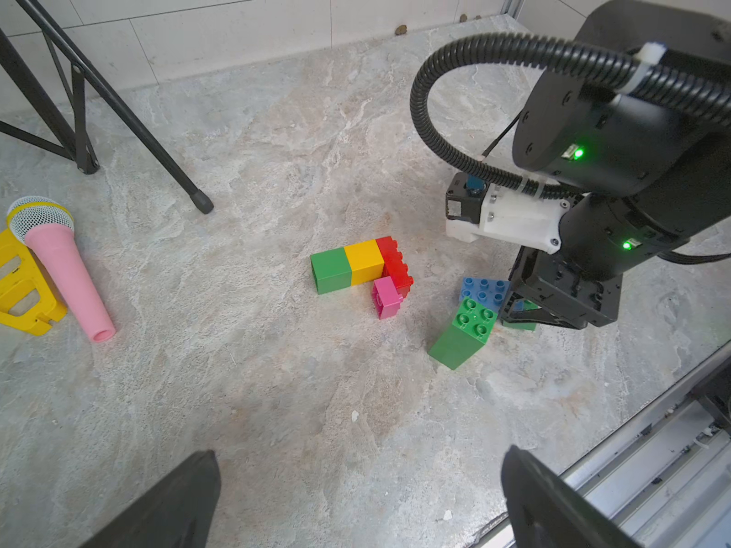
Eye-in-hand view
### A robot computes the horizontal offset from the pink microphone to the yellow brick at 362,254 in image pixels, with x increasing rightward. Is that offset negative or positive?
positive

### Would the pink microphone appear on the left or right if this photo were shown mirrored?
right

